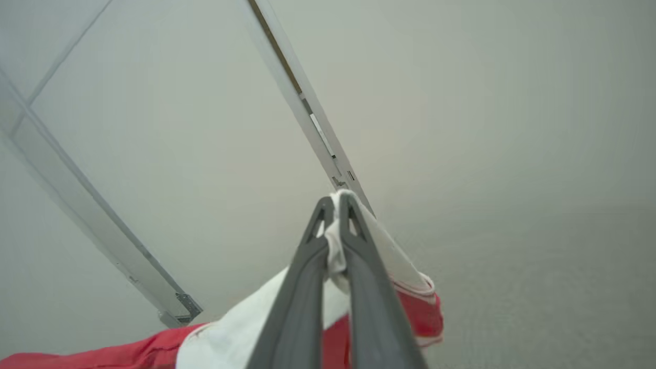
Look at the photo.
What's the distance to the spot at column 390, row 152 from the camera position in centimeters?
73.4
I need to know: is the spot at column 177, row 69 nearer the camera than the spot at column 150, row 246 is?
yes
is the camera less than 49 cm away from the spot at column 287, row 40
no
